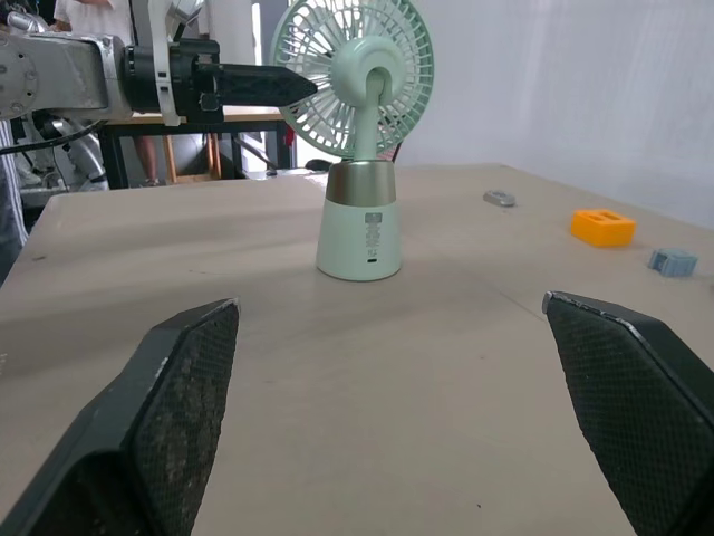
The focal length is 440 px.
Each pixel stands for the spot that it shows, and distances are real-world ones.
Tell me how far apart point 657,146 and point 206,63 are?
2.295 feet

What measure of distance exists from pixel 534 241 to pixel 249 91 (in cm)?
34.0

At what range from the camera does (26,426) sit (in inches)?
8.92

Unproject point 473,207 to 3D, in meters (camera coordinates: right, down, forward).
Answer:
(0.156, -0.088, 0.597)

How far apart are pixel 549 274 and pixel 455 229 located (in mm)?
132

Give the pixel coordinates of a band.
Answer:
[359, 185]

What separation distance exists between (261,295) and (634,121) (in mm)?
695

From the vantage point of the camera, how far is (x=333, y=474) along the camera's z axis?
8.04 inches

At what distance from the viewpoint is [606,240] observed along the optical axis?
1.581ft

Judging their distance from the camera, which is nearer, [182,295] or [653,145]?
[182,295]

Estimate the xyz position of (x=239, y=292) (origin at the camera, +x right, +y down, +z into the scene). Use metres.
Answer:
(-0.100, 0.017, 0.363)

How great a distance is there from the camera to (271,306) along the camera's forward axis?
1.128ft

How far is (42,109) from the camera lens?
30.8 cm

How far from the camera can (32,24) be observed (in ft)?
1.00

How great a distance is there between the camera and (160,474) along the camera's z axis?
62 mm

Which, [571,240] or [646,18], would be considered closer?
[571,240]

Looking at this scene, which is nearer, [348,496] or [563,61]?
[348,496]

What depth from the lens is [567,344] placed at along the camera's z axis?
0.298 feet
